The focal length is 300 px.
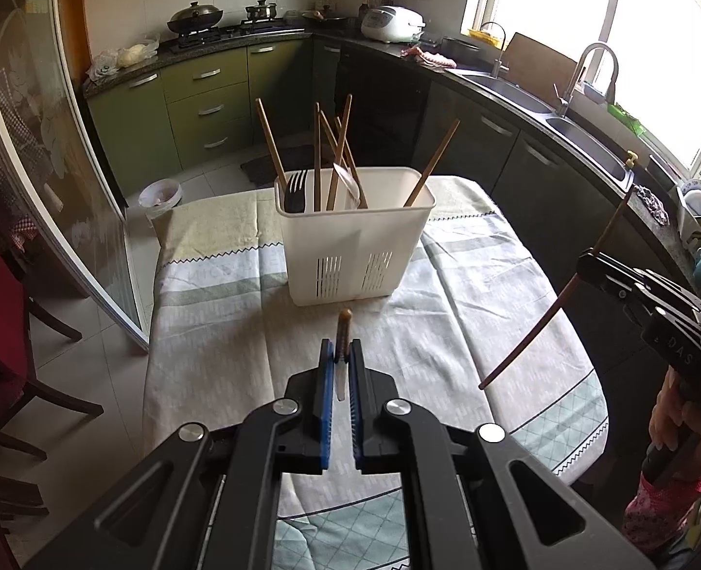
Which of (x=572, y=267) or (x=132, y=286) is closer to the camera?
(x=572, y=267)

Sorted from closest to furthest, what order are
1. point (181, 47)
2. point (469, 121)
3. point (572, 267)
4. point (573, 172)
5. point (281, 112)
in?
point (573, 172), point (572, 267), point (469, 121), point (181, 47), point (281, 112)

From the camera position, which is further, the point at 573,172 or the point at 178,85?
the point at 178,85

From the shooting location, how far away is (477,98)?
2.639ft

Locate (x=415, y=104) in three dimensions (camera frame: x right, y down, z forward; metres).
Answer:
(0.270, -0.726, 1.034)

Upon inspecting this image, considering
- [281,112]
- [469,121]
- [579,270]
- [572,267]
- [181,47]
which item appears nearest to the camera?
[579,270]

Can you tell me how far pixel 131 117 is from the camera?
101.7cm

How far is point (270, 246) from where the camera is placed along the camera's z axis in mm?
415

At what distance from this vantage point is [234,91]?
128.8cm

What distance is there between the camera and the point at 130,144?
1123mm

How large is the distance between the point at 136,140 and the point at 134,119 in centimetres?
13.1

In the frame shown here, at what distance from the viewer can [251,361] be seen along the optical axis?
32.0 cm

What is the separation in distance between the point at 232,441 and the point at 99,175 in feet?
5.14

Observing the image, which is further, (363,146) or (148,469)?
(363,146)

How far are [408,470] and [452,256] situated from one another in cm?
41.5

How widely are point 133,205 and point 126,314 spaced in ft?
3.11

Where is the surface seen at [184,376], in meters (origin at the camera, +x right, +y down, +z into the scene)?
(-0.190, 0.107, 0.295)

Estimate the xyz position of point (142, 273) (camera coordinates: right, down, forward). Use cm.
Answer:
(-97.4, -4.9, 116.2)

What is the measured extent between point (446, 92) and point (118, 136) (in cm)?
154.0

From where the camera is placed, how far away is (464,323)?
377 mm

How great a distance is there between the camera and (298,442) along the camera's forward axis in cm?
7.1

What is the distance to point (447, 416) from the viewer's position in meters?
0.31

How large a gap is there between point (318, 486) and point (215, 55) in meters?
1.69
